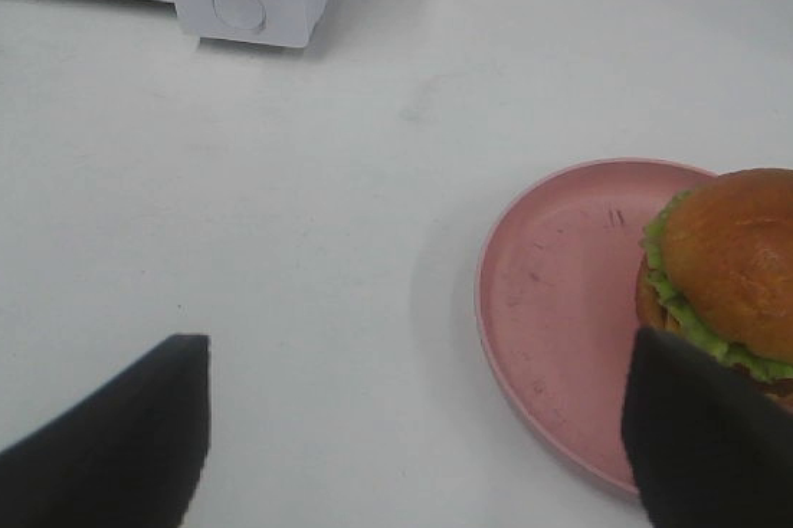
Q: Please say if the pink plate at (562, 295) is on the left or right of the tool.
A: Right
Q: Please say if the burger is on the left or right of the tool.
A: Right
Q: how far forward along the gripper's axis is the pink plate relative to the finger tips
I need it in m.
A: About 0.260 m
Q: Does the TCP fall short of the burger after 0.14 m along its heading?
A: Yes
